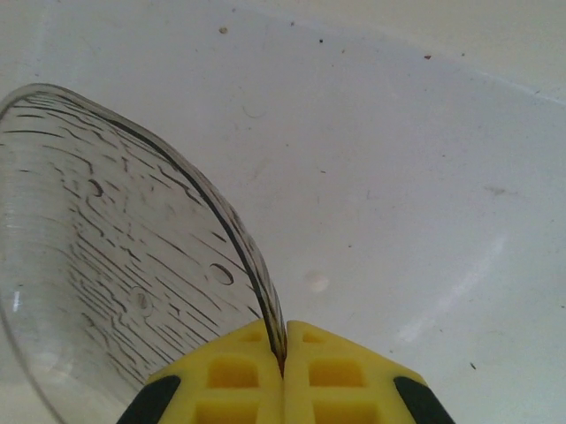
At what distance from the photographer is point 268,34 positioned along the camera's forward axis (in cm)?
12.3

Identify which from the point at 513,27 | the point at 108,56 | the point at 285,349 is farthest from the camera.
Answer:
the point at 108,56

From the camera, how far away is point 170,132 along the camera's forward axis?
13.5cm

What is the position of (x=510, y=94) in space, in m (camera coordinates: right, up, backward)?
(0.076, 0.039, -0.116)

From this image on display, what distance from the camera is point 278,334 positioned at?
0.081 meters

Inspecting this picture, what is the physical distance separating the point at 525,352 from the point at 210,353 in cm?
12.7

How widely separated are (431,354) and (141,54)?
0.541ft

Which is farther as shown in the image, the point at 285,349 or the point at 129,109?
the point at 129,109

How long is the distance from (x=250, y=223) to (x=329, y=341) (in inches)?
2.74

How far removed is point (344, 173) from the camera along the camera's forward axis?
0.130 metres

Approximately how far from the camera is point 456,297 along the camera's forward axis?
13.3 centimetres

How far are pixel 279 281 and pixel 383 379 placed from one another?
8.2 centimetres

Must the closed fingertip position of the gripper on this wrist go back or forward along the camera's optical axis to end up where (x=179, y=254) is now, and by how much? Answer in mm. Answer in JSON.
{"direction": "forward", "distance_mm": 30}

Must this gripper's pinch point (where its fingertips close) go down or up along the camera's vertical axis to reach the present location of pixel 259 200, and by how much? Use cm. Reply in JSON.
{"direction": "up", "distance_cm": 3.8}

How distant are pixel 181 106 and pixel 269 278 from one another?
0.077 metres

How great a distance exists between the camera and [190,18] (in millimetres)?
126

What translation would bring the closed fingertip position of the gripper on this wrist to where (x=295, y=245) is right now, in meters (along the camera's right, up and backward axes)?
(0.003, 0.021, -0.045)

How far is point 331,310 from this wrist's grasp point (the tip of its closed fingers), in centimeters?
5.2

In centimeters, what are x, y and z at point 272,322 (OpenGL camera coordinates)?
(-0.3, -2.9, -8.7)

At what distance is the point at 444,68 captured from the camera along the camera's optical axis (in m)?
0.117

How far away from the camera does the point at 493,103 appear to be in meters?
0.117

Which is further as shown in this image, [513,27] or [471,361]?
[471,361]

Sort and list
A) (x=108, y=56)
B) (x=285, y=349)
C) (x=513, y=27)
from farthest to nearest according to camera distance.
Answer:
(x=108, y=56) → (x=513, y=27) → (x=285, y=349)

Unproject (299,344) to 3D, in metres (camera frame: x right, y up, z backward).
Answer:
(0.003, -0.030, -0.076)

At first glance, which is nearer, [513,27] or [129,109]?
[513,27]

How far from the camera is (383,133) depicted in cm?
12.4

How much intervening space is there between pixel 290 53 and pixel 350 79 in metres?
0.024
